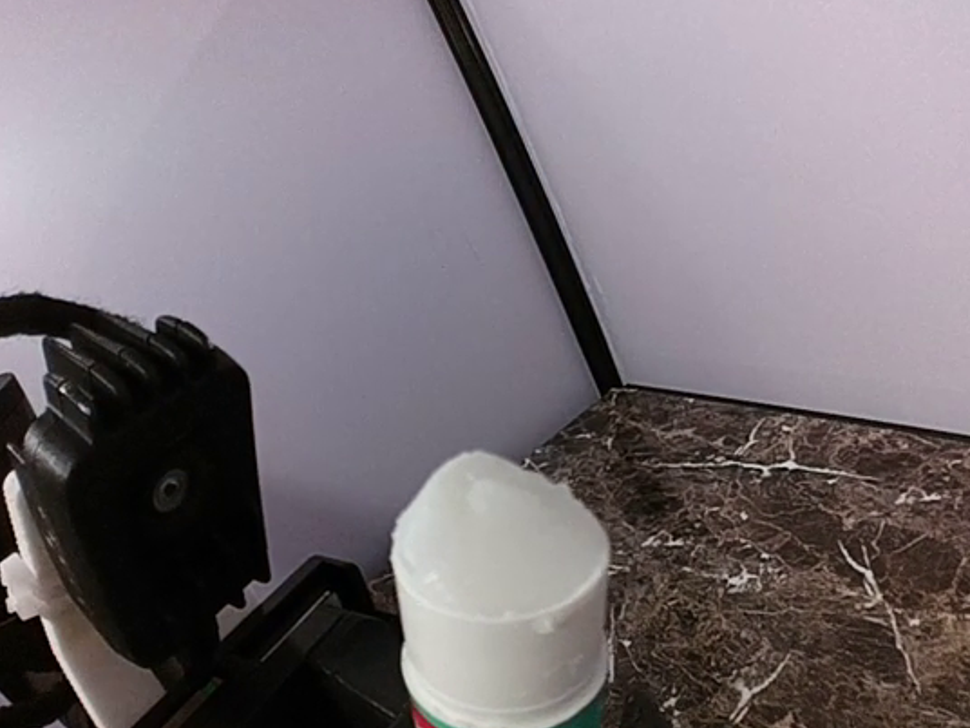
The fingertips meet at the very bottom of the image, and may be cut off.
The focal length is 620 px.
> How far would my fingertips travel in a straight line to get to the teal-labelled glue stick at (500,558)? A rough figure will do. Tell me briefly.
roughly 5 centimetres
